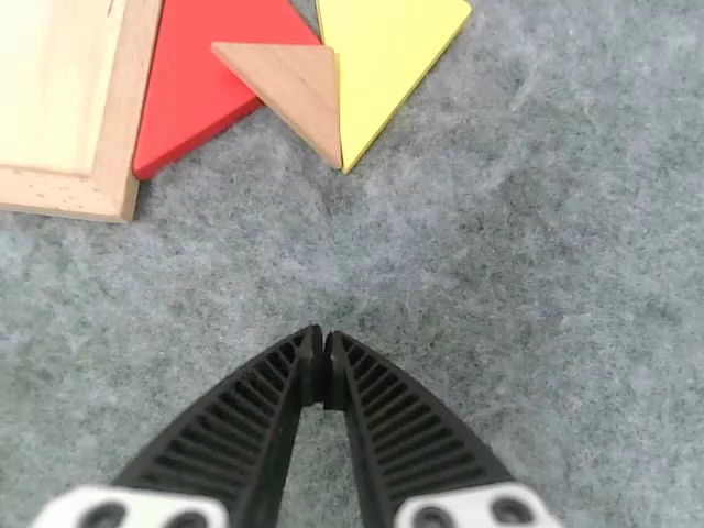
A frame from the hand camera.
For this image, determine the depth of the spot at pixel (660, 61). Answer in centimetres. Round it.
17

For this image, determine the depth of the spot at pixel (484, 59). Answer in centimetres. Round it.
16

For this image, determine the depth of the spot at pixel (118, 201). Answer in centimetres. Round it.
13

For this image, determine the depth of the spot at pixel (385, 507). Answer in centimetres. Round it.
8

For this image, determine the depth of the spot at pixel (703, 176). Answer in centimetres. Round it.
17

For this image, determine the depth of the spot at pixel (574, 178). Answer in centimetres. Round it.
16

